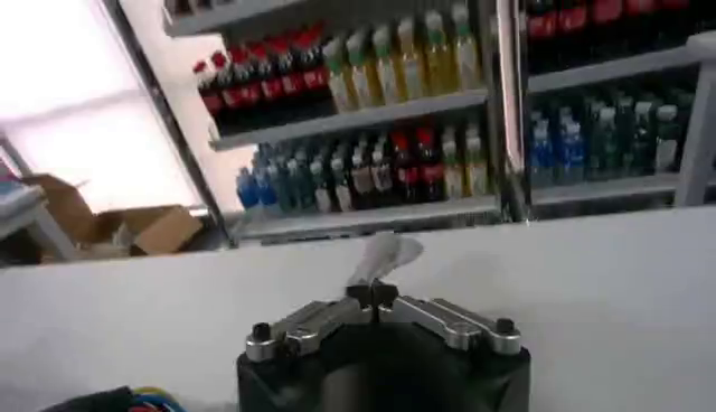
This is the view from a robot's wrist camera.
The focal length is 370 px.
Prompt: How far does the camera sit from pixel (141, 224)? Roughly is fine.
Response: 225 cm.

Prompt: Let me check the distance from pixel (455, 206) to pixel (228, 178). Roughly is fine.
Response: 140 cm.

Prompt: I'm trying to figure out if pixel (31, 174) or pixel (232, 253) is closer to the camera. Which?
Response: Pixel (232, 253).

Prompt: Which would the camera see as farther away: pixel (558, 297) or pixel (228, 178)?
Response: Pixel (228, 178).

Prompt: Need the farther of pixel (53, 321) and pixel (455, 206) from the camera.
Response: Pixel (455, 206).

